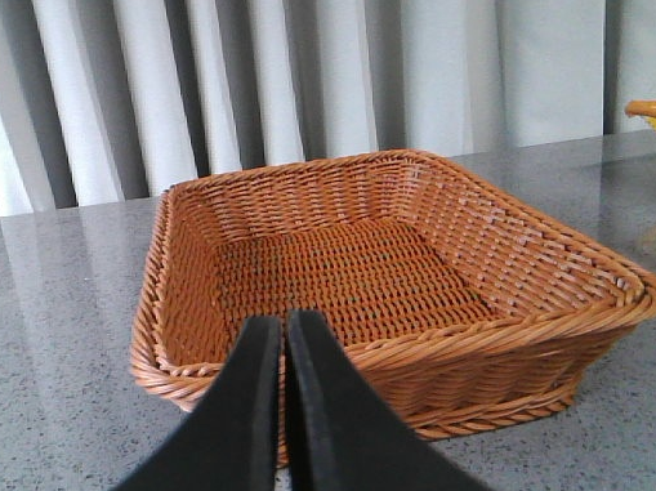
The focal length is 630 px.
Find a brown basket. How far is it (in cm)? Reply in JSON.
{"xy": [471, 306], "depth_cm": 39.9}
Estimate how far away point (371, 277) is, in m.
0.454
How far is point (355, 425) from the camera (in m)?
0.075
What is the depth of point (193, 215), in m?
0.533
